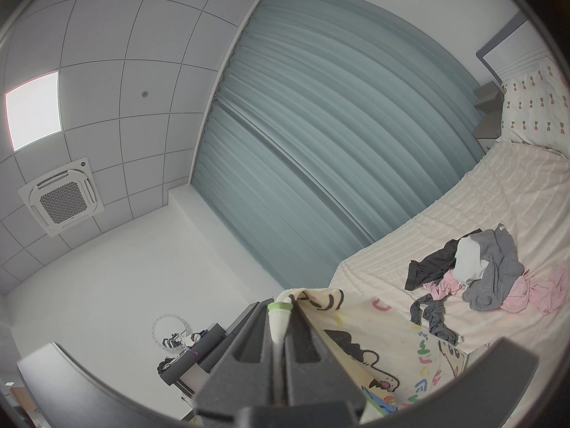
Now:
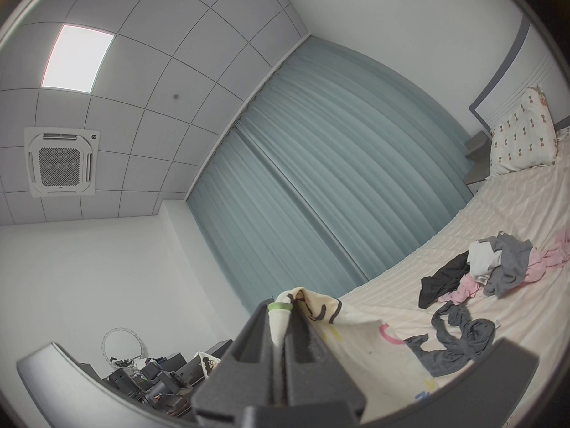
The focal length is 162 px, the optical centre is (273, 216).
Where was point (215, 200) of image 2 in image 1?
[217, 178]
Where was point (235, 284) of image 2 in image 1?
[254, 251]
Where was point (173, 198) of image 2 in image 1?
[178, 185]
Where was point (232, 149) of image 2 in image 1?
[219, 125]
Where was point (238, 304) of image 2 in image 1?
[261, 270]
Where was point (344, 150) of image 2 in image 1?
[335, 108]
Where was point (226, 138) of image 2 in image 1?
[210, 113]
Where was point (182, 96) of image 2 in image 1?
[150, 91]
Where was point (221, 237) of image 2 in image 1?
[231, 212]
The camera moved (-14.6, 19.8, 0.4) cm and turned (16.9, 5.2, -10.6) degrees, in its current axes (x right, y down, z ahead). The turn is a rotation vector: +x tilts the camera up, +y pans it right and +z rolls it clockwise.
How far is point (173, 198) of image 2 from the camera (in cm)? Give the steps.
Match in image 1: (178, 185)
Lens distortion: too large to triangulate
Depth: about 262.9 cm
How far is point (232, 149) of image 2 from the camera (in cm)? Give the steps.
Match in image 1: (219, 125)
Lens distortion: too large to triangulate
Depth: about 216.4 cm
